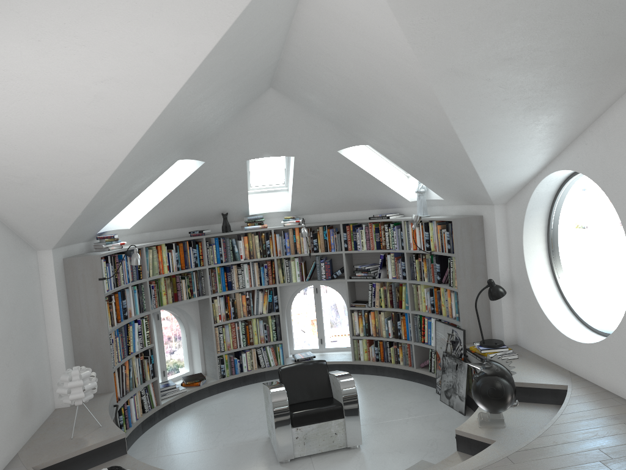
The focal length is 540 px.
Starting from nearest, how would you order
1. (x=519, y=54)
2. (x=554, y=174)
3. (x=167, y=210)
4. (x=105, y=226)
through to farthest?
(x=519, y=54)
(x=554, y=174)
(x=105, y=226)
(x=167, y=210)

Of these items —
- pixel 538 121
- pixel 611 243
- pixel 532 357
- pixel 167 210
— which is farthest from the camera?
pixel 611 243

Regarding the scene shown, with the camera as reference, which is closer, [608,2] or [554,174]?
[608,2]

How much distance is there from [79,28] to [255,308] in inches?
207

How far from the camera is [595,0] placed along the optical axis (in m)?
2.83

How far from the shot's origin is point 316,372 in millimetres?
5603

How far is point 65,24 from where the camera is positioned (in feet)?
8.07

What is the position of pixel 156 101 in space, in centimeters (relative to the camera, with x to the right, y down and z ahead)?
(-90, -67, 310)

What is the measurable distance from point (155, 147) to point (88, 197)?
643 millimetres

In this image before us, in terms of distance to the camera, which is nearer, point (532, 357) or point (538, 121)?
point (538, 121)

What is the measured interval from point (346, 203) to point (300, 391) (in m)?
2.74

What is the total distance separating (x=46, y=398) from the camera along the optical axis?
15.8 ft

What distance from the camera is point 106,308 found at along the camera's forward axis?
5.44m

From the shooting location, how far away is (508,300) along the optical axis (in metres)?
5.65

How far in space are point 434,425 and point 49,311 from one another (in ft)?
12.8

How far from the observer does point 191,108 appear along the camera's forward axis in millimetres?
3670

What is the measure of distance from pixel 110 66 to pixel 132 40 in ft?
0.78

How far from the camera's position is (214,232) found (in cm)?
738

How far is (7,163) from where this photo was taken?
3.49 meters

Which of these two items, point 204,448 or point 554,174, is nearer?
point 554,174

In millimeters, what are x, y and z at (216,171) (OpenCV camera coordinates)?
(-1121, -555, 6311)

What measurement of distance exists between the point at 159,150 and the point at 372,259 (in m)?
3.83

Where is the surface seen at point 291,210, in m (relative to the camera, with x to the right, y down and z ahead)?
(-0.29, -0.12, 7.51)
